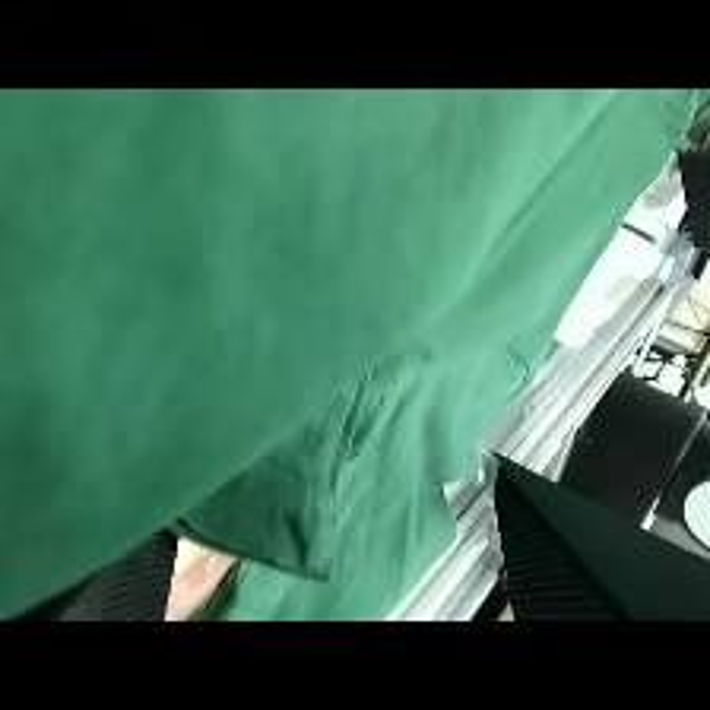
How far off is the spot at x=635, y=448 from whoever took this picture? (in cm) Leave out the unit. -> 57.5
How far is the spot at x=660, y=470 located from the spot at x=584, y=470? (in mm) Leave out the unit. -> 56
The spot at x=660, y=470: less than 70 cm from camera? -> yes
